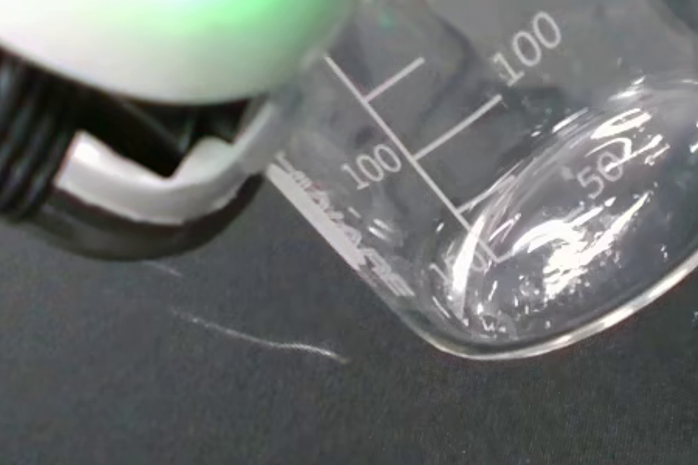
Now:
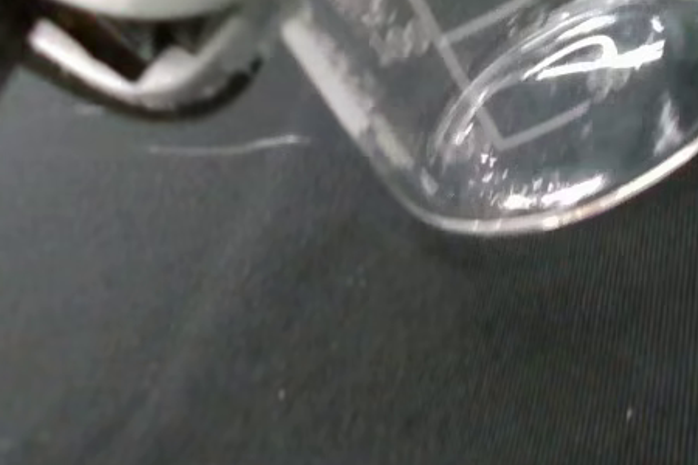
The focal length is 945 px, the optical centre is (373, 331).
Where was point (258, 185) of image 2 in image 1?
[295, 385]
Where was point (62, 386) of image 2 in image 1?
out of view
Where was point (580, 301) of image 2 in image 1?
out of view
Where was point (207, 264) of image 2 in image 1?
[247, 452]
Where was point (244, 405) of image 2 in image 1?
out of view
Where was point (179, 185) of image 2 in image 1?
[220, 364]
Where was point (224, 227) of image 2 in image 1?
[263, 419]
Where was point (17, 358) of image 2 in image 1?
out of view
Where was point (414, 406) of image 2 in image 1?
out of view
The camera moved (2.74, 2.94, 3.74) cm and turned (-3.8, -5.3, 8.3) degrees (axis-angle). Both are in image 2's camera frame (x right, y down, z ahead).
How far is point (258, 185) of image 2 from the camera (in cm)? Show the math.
In image 1: (295, 385)
Lens distortion: small
Corrected for the turn = (295, 385) rotated by (3.8, 5.3, -8.3) degrees = (386, 327)
Shift in y = 327 - 185 = 142 px
Pixels from centre = 327 - 331 = -4 px
Depth = (focal length * move down - pixels from centre * move ahead) / shift = (945 * 2.94 - (-4) * 3.74) / 142 = (2778.3 - (-14.96)) / 142 = 2793.26 / 142 = 19.7 cm
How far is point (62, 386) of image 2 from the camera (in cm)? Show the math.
In image 1: out of view, so can't triangulate
Depth ≈ 18.8 cm
